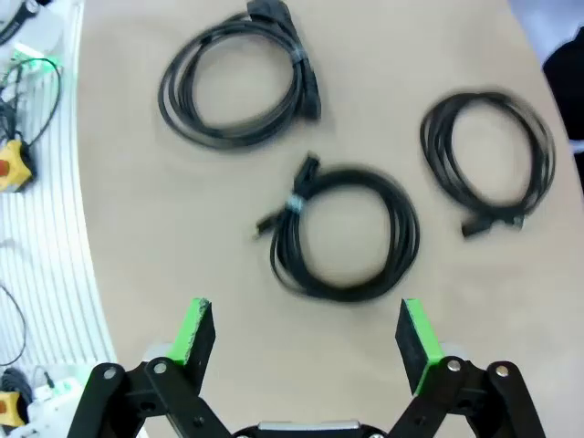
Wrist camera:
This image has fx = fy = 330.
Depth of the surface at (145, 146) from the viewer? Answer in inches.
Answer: I'd say 13 inches.
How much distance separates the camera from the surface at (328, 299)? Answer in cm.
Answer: The depth is 30 centimetres.
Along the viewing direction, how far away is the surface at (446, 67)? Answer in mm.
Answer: The depth is 312 millimetres.
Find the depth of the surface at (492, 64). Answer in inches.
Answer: Around 12 inches.
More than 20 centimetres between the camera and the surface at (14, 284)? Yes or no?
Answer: yes
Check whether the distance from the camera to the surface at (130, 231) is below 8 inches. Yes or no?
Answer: no
